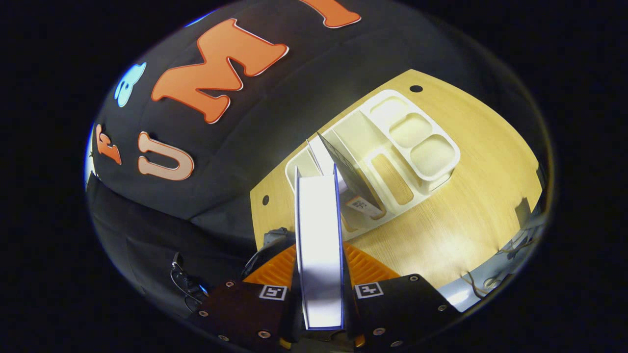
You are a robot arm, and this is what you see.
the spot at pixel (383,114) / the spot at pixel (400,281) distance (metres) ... 0.33
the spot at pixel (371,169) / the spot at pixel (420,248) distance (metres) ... 0.28
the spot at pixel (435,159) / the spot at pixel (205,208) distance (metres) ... 1.08
